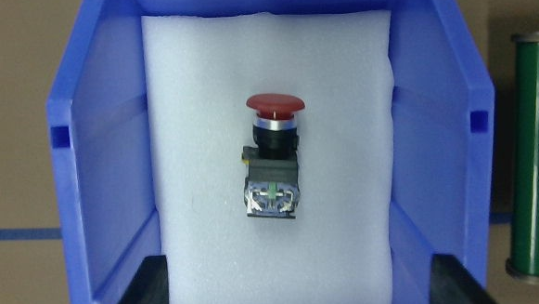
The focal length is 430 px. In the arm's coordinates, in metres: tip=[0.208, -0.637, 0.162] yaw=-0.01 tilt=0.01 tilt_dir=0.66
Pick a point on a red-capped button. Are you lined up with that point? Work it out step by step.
Red-capped button: at (274, 153)
Going straight down, the gripper lands at: (288, 178)
Offset right in the picture ~ -0.009 m
Offset up in the picture ~ 0.016 m
Picture right, in the arm's axes = (cos(yaw), sin(yaw)) = (cos(-0.01), sin(-0.01)) = (1.000, -0.010)
Picture up, in the arm's axes = (-sin(yaw), cos(yaw)) = (0.010, 1.000)
Move = offset right * picture right + offset up * picture up = -0.009 * (1.000, -0.010) + 0.016 * (0.010, 1.000) = (-0.009, 0.016) m
Target = tip + move = (0.208, -0.637) + (-0.009, 0.016) = (0.199, -0.621) m
Length of the move = sqrt((-0.009)**2 + 0.016**2) = 0.018 m
Lined up (within 0.02 m)? 0.018 < 0.02, so yes
